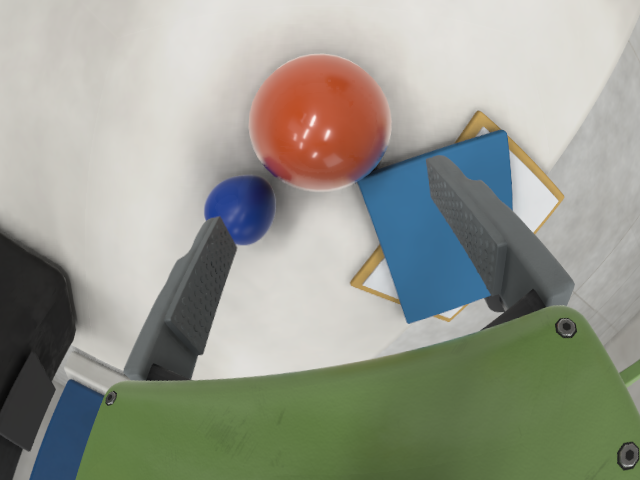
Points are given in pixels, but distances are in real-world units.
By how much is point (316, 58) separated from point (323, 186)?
0.082 m

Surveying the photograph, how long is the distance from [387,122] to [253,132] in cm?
8.6

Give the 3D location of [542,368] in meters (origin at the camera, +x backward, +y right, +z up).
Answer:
(-0.033, 0.033, -0.019)

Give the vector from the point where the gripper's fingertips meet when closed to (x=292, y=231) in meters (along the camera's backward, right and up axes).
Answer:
(-0.144, -0.029, -0.008)

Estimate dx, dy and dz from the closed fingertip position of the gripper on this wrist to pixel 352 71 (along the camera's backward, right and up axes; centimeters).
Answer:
(-1.4, 1.7, 8.4)

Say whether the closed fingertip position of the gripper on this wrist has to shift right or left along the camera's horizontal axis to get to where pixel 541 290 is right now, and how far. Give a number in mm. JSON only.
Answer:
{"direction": "right", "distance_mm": 51}

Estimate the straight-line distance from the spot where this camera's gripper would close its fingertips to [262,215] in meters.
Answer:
0.092

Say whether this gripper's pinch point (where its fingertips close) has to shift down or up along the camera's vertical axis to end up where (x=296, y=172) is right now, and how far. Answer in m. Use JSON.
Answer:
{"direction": "up", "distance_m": 0.023}

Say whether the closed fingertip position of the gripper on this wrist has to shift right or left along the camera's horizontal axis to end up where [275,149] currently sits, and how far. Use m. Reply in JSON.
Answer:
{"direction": "left", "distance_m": 0.028}

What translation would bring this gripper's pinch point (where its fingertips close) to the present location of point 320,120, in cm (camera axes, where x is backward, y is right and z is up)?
(-0.3, -0.2, 4.6)

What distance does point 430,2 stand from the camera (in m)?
0.168

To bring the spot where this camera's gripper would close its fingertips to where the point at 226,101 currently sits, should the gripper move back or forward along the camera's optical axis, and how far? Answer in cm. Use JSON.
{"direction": "forward", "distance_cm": 7.1}

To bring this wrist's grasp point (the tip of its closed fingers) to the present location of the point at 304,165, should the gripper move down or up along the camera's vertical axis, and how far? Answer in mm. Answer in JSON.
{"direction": "up", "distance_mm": 25}

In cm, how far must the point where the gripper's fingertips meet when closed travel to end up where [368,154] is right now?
5.3

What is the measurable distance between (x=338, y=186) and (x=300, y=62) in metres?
0.084

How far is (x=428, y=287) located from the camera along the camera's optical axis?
306 millimetres

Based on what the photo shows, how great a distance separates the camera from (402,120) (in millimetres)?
227

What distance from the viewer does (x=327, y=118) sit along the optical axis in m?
0.149

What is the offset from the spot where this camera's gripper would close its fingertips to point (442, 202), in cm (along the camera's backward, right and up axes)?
(2.5, 5.0, -0.1)

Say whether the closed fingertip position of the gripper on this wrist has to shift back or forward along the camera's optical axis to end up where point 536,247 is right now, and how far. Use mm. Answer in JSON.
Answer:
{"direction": "back", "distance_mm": 78}
